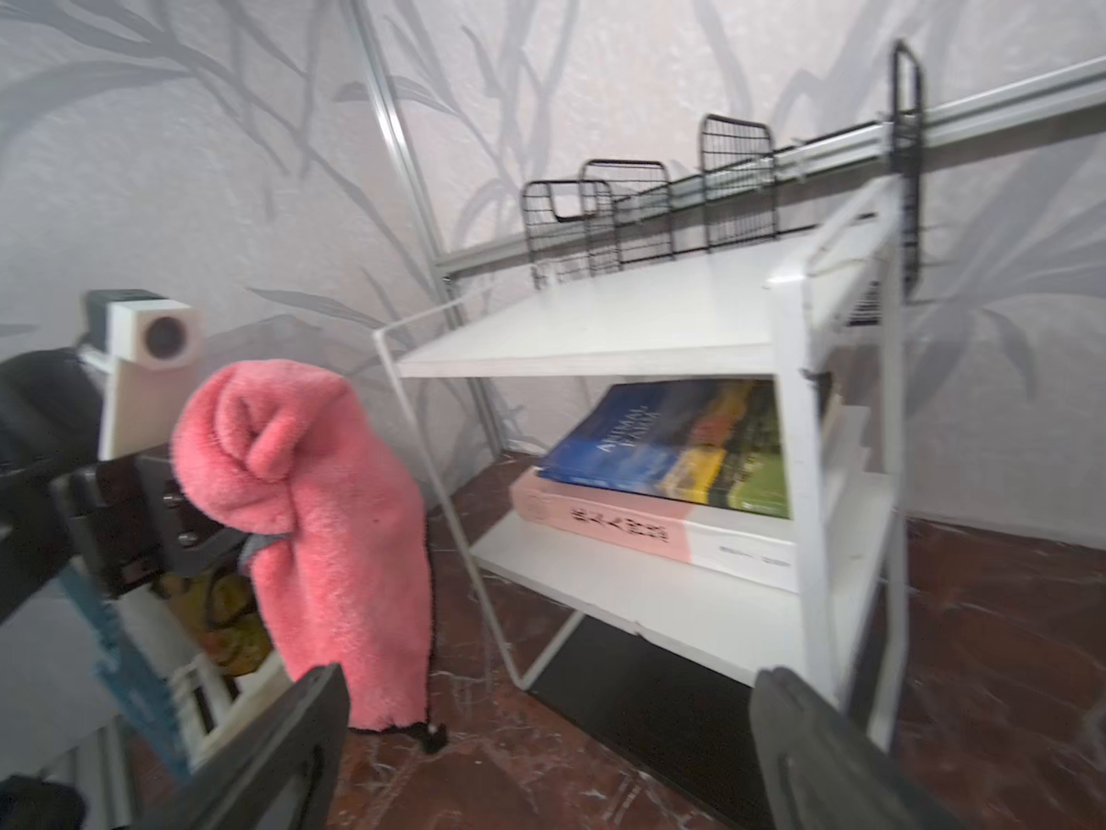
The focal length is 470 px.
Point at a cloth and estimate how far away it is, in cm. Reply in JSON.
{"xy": [287, 468], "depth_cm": 23.7}
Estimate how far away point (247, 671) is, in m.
0.611
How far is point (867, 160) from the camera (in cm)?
45.1
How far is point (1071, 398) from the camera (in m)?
0.442
